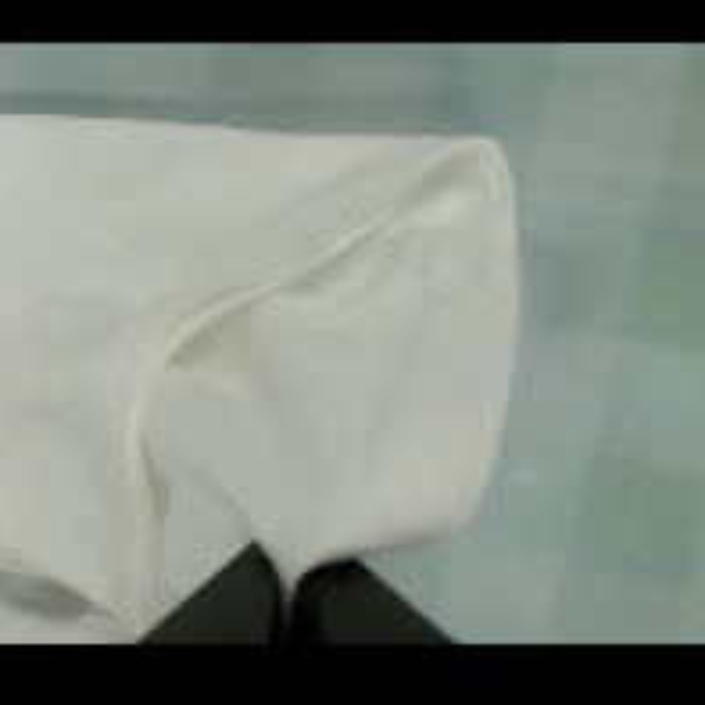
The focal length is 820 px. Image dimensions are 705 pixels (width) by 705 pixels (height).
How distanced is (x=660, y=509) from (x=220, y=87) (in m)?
0.217

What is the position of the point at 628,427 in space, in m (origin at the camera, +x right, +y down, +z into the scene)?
(0.095, 0.026, 0.291)

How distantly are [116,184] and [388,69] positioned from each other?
10.4 cm

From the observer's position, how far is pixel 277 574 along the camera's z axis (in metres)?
0.164

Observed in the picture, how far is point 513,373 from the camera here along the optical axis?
11.62 inches

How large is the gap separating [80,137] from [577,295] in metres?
0.187

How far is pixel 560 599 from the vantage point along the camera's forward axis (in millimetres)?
301

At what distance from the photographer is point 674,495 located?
0.954 feet

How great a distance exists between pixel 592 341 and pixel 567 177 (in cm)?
5.6

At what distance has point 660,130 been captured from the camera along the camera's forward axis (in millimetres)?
280

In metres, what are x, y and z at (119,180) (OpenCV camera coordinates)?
(-0.084, -0.062, 0.293)

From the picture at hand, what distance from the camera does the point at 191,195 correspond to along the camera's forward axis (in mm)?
288

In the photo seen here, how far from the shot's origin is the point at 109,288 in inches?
11.39

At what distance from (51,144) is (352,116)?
0.111 metres

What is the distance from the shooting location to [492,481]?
30.1cm

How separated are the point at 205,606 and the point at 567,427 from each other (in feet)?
0.605

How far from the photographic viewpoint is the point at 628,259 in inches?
11.25

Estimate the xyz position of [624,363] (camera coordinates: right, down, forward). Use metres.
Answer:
(0.092, 0.004, 0.289)
